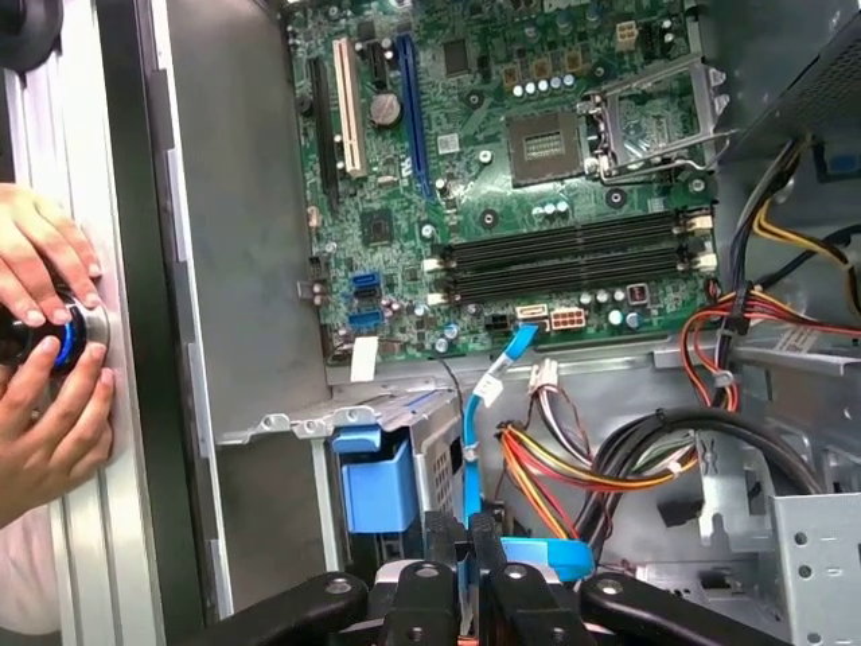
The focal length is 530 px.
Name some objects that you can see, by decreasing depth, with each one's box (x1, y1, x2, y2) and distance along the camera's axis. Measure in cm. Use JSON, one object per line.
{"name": "green motherboard", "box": [287, 0, 714, 361], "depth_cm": 33.2}
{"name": "black cable bundle", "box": [576, 408, 825, 561], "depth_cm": 27.4}
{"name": "black cable bundle", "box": [731, 139, 804, 291], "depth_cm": 27.3}
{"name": "metal computer case", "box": [7, 0, 861, 643], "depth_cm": 26.1}

